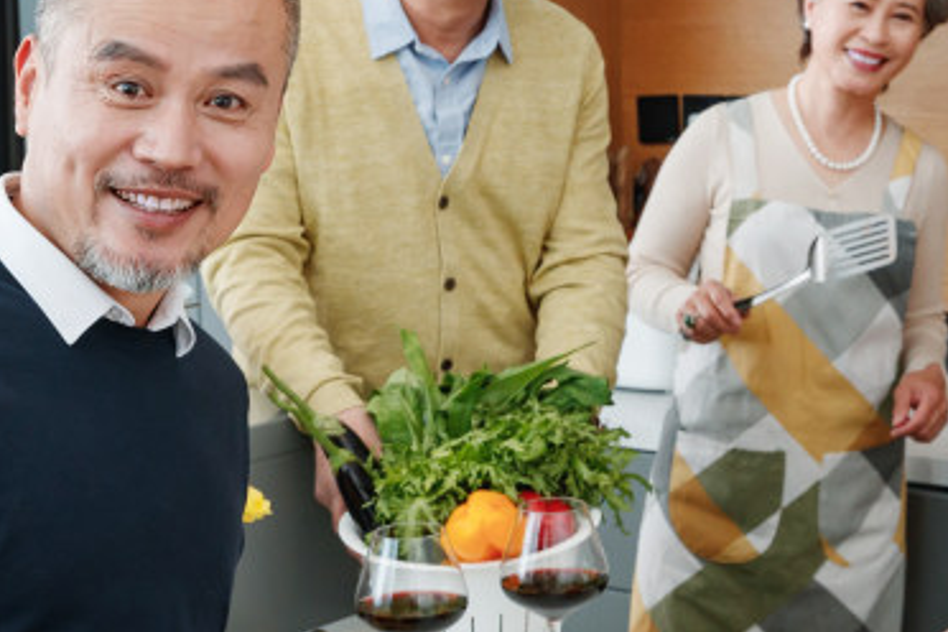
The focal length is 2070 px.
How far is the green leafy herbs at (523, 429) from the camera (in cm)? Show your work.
Opposite edges: (367, 472), (638, 472)
Physical span ≈ 26.0 cm
Span in the image = 638 - 367 = 271 px
Depth = focal length * physical span / span in the image = 2070 * 26.0 / 271 = 198.6 cm
